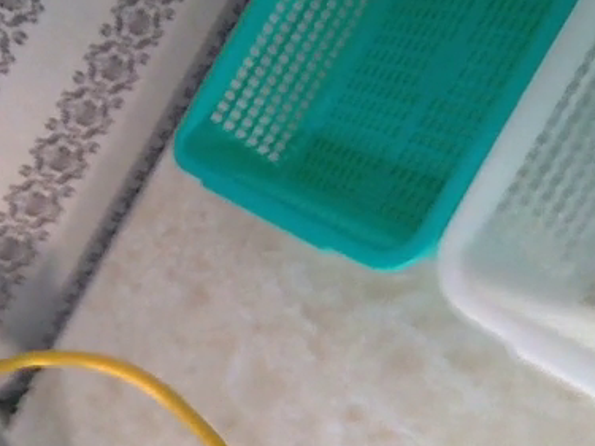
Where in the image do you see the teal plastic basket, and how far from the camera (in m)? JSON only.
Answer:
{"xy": [429, 51], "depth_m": 0.535}

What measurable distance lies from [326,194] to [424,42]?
0.150 meters

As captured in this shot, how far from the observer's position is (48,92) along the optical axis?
0.665 meters

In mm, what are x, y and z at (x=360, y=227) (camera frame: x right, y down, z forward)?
(43, 4, 442)

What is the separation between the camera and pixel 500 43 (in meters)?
0.498

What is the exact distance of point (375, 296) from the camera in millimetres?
481

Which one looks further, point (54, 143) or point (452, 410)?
point (54, 143)

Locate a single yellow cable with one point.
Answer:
(48, 361)

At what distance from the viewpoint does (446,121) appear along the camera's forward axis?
0.500 metres

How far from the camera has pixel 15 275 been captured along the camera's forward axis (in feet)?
2.313

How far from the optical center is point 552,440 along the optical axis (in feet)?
1.233

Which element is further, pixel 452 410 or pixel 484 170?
pixel 452 410

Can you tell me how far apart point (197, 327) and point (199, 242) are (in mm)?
90

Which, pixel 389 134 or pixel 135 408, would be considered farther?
pixel 135 408

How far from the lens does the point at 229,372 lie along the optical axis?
0.531 m

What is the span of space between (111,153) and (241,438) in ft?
1.307

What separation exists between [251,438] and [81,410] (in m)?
0.228

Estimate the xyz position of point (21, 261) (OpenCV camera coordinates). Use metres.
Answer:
(-0.325, 0.044, 0.705)

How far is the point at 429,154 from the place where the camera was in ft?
1.629
